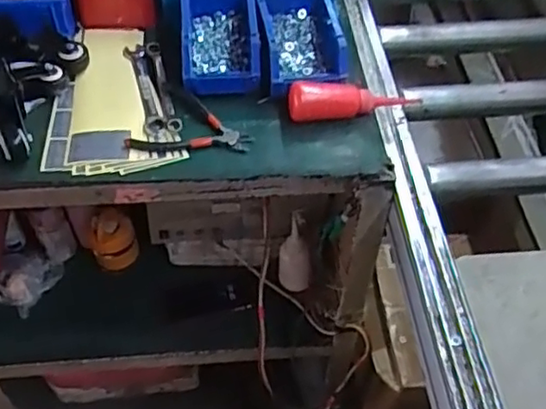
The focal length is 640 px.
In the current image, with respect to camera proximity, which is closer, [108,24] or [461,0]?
[108,24]

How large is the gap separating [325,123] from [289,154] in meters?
0.076

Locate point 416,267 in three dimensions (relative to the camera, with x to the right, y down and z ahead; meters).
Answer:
(0.161, 0.071, 0.729)

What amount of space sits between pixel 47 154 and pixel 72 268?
460 millimetres

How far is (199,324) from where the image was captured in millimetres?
1089

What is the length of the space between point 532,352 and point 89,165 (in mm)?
529

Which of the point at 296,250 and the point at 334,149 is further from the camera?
the point at 296,250

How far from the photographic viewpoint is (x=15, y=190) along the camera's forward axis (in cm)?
74.2

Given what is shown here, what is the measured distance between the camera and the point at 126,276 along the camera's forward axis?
1163 mm

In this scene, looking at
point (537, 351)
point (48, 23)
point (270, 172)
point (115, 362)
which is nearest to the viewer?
point (537, 351)

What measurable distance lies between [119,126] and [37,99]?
0.417 ft

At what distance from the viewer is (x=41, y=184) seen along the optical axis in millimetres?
748

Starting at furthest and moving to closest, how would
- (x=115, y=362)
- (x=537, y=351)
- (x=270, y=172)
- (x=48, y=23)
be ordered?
(x=115, y=362) → (x=48, y=23) → (x=270, y=172) → (x=537, y=351)

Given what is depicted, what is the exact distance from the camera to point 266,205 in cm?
108.9

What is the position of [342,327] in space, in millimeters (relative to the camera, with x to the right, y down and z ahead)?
(112, 200, 1049)

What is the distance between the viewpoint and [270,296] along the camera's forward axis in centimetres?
110.4

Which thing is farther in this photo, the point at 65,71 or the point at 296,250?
the point at 296,250

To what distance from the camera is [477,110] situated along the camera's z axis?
0.955 m

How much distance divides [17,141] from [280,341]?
1.838 ft

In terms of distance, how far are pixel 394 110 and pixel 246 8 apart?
0.250 m

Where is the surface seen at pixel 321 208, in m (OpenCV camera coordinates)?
(0.084, 0.007, 1.129)

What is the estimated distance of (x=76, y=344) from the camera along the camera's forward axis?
106.6 cm

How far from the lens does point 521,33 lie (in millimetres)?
1028
